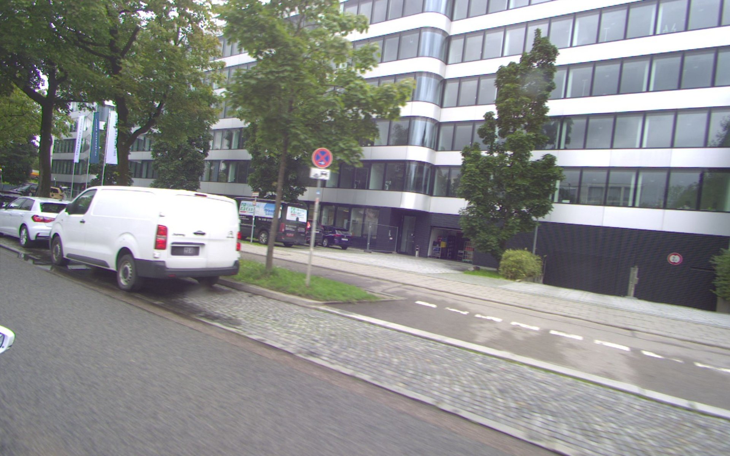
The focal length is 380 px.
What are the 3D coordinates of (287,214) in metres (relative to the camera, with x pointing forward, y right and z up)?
(18.57, -3.93, 1.13)

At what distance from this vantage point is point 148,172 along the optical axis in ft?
155

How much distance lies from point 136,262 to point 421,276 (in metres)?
8.27

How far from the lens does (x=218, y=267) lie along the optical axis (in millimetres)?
7370

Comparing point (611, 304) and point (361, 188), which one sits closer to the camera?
point (611, 304)

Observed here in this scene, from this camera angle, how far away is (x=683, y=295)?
790 inches

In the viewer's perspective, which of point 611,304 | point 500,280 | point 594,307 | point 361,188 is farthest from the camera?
point 361,188

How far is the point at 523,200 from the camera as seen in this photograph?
20812mm

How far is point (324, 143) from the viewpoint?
28.7 ft

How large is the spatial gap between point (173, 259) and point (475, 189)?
1490 centimetres

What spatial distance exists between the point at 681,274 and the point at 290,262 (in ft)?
68.7

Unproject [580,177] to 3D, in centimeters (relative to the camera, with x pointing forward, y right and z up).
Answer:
(2292, 1306, 358)

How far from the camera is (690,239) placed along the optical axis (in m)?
20.0

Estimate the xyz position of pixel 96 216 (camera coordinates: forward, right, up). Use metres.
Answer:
(7.69, -5.55, 0.44)

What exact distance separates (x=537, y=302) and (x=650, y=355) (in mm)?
3674

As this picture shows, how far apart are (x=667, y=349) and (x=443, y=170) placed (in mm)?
23778

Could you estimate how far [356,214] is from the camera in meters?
30.2

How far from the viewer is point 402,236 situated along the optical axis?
95.7 ft

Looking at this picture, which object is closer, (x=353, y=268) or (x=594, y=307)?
(x=594, y=307)

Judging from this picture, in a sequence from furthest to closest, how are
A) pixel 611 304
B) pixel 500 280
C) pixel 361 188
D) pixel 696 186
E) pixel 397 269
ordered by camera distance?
pixel 361 188 > pixel 696 186 > pixel 500 280 > pixel 397 269 > pixel 611 304

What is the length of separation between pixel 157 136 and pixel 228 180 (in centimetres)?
2345

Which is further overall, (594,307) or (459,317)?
(594,307)

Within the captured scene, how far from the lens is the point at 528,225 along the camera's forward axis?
18459mm
